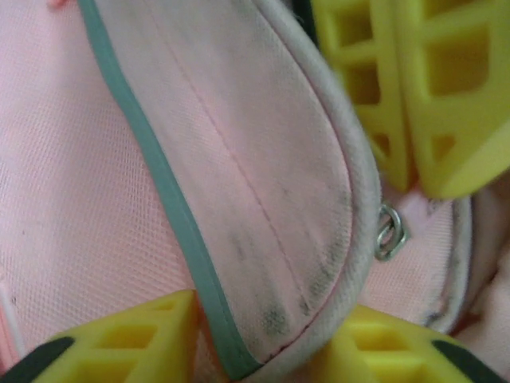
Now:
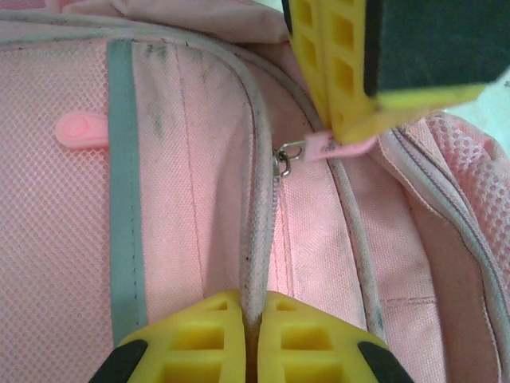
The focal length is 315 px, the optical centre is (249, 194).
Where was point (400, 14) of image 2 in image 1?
moved
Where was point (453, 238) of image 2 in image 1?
out of view
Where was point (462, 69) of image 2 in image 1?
out of view
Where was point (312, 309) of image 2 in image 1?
on the gripper
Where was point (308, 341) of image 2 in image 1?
on the gripper
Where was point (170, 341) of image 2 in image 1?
on the gripper
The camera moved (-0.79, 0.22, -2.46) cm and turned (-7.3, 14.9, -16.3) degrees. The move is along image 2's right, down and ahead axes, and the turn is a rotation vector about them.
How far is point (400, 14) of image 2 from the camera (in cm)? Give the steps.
Same point in image 1: it moved, so can't triangulate
Estimated depth ≈ 5.7 cm
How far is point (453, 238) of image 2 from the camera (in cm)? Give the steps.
Same point in image 1: out of view, so can't triangulate
Estimated depth ≈ 11.3 cm
